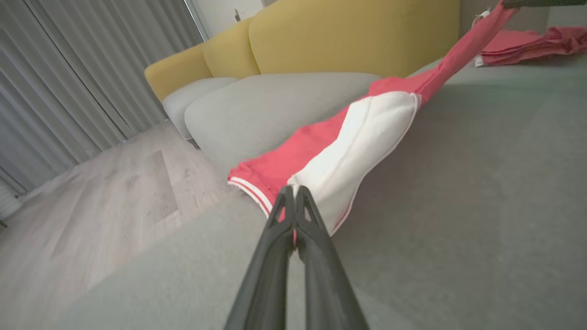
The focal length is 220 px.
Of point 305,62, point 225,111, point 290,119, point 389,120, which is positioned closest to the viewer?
point 389,120

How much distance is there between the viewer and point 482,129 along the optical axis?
0.882ft

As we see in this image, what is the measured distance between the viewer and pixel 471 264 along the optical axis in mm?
163

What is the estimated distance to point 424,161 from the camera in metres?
0.26

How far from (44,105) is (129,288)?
353.6 centimetres

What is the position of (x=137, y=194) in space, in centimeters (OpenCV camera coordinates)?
(-98.6, 12.7, 139.5)

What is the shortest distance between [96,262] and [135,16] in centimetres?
299.1

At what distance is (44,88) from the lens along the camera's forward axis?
2364 mm

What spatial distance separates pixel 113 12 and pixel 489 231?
12.241 ft

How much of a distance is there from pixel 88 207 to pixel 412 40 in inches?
81.28

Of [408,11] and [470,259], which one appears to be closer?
[470,259]

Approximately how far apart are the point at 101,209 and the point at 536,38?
6.565 ft

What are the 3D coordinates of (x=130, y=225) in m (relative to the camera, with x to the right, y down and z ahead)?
(-0.837, 0.261, 1.126)

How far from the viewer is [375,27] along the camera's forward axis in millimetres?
691

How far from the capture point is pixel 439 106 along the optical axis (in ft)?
1.13

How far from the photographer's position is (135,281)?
277 millimetres

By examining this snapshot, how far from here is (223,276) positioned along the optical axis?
0.23m

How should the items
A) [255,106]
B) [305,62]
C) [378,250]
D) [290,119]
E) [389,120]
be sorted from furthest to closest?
[305,62] > [255,106] > [290,119] > [378,250] > [389,120]

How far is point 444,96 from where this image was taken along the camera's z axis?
0.37 metres

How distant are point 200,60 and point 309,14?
73.29 inches

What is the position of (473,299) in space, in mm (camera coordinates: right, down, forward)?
(123, 85, 147)

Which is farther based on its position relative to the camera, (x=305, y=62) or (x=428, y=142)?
(x=305, y=62)

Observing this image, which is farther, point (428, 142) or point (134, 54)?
point (134, 54)
